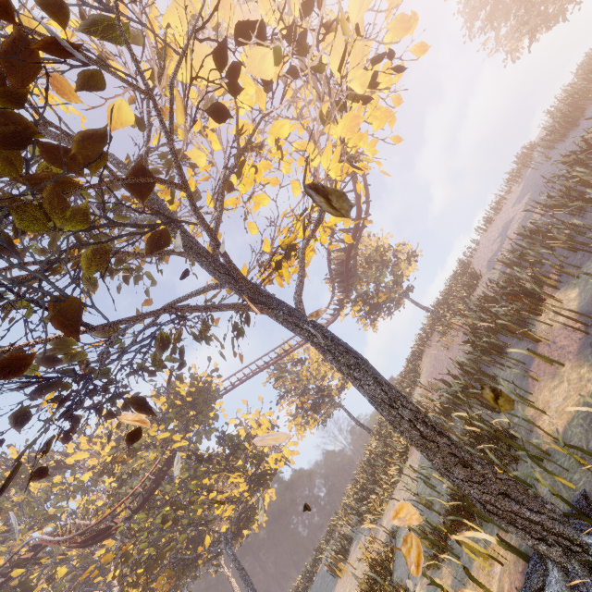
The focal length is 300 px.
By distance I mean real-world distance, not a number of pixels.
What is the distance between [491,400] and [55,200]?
3.69 meters

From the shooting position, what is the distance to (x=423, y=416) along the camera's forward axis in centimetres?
397

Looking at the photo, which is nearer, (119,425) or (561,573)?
(561,573)

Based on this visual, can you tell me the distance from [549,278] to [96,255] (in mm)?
12653

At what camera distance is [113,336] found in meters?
3.71

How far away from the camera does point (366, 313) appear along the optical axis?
27281 millimetres

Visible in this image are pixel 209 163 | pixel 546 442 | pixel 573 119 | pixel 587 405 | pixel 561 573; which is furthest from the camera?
pixel 573 119

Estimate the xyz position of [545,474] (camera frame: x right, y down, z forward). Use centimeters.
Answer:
(463, 330, 549)

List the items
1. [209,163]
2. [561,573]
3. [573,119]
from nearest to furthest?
1. [561,573]
2. [209,163]
3. [573,119]

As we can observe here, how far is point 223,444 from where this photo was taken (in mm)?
21094

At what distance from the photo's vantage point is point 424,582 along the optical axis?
7.80m

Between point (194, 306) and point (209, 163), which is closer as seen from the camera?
point (194, 306)

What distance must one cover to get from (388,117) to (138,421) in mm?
6438

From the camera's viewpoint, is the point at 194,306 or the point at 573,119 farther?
the point at 573,119

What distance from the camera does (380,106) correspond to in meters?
6.33

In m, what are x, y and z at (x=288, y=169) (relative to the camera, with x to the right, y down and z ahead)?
(-0.25, -3.95, 9.27)

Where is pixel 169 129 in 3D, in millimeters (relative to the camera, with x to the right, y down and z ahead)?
(-1343, -1766, 3148)

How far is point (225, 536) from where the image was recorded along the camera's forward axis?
22.2m

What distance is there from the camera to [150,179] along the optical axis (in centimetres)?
315

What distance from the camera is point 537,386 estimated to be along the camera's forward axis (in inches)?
289

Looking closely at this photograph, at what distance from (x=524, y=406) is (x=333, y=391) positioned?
24.0 m

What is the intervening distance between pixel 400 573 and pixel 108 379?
10923 millimetres

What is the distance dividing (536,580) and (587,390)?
11.1 ft
